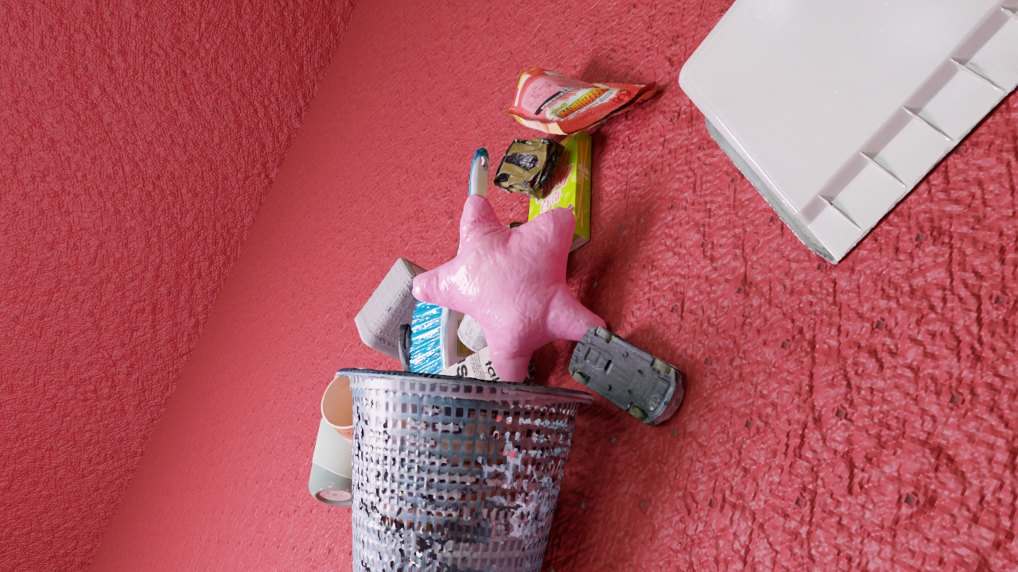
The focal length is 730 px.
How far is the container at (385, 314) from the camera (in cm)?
101.1
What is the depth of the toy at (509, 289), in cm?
71.7
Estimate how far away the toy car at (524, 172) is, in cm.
88.5
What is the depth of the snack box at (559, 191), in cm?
84.7
